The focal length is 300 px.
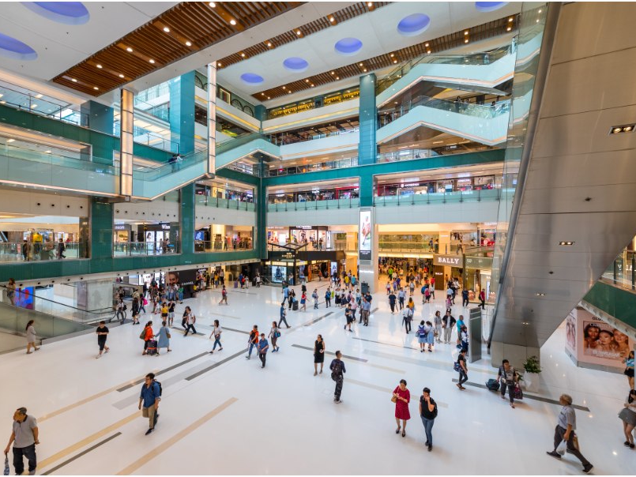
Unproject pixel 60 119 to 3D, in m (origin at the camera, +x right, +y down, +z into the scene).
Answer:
(-12.44, -5.74, 14.47)

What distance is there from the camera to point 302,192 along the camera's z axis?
1177 inches

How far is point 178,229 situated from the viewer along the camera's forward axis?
799 inches

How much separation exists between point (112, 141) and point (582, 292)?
20387 millimetres

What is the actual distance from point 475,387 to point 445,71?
1793 centimetres

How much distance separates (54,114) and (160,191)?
5.74 metres

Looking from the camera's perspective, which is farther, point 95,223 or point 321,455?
point 95,223

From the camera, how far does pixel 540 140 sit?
3.10 metres

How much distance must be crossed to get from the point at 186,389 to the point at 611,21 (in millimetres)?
9061

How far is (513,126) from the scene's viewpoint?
4.09 meters

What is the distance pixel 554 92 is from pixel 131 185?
53.3 ft

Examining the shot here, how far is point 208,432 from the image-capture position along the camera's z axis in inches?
225

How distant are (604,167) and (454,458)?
4907mm

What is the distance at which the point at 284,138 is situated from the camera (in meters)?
29.8

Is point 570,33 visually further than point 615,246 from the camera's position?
No

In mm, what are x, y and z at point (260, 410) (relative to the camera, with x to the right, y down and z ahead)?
(-1242, 3676, 6478)

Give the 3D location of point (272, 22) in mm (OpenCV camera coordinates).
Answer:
(-1334, -6351, 8896)

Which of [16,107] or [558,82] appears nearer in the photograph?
[558,82]

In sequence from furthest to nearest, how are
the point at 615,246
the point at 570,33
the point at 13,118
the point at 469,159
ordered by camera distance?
the point at 469,159 → the point at 13,118 → the point at 615,246 → the point at 570,33

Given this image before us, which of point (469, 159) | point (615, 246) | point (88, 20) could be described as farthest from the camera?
point (469, 159)

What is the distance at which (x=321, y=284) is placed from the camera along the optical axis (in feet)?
81.5

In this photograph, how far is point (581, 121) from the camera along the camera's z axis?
279 centimetres

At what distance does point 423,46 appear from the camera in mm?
20684
